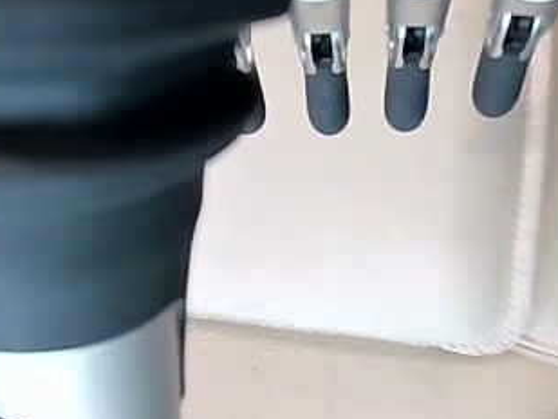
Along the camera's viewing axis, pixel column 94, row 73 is 4.9 centimeters out.
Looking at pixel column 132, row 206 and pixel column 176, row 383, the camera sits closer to pixel column 132, row 206.
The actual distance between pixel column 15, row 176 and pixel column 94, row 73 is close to 1.1 centimeters.
